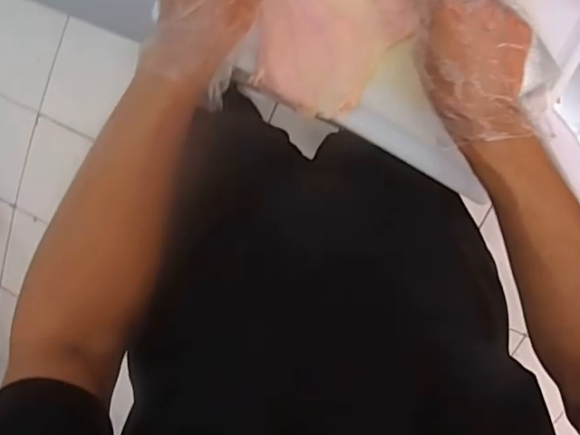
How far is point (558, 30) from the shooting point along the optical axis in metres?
0.423

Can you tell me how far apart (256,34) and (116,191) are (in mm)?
191

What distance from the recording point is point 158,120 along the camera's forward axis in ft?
1.218

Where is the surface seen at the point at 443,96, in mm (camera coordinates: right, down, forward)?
(110, -86, 382)

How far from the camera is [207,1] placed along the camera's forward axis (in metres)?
0.374

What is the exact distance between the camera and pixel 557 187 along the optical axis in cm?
36.7

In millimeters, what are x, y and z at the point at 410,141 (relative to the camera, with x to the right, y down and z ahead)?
(104, -65, 469)

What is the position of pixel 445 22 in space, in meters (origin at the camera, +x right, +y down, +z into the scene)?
(0.108, -0.135, 0.358)

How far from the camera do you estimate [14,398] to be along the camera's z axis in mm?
1990

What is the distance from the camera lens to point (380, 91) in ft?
1.517

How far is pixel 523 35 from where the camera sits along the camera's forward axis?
368mm

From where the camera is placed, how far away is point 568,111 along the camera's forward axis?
44.8cm

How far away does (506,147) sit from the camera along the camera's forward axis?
14.73 inches
